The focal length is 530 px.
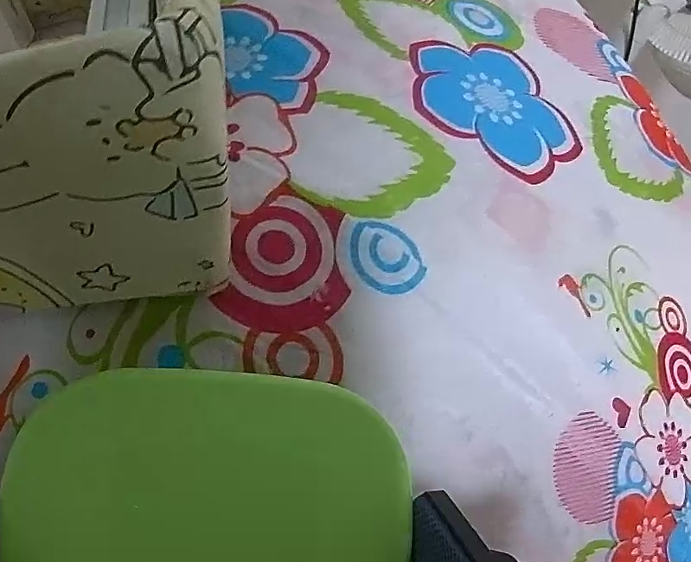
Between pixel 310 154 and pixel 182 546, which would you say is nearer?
pixel 182 546

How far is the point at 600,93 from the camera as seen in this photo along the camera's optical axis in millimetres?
248

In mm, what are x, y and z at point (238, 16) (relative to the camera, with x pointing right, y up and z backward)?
(-42, 125, -224)

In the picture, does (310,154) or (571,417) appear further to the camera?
(310,154)

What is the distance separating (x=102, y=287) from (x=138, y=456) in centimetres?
5.6

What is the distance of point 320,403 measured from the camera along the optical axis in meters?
0.11

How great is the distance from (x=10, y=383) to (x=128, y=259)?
0.195ft

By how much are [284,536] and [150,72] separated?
0.299ft

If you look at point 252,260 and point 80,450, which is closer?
point 80,450

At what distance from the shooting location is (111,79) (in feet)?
0.25

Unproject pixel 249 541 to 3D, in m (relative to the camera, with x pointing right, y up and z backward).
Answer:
(-0.018, -0.052, -0.097)

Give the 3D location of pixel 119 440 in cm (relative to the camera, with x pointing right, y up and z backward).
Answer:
(-4.6, -3.3, -9.9)

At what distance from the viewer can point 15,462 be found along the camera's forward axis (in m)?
0.09

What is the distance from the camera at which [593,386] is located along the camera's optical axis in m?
0.17

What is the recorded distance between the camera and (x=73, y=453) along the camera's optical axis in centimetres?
9.6

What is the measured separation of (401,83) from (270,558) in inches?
7.44

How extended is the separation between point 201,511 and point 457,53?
225mm

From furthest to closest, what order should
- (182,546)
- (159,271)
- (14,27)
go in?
(14,27)
(159,271)
(182,546)

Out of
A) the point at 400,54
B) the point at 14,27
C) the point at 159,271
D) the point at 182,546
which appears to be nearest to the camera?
the point at 182,546

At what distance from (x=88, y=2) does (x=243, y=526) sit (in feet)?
0.70

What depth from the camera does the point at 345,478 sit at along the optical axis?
10.7 centimetres

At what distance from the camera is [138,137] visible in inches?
3.51

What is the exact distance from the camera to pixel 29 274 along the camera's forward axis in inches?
4.72
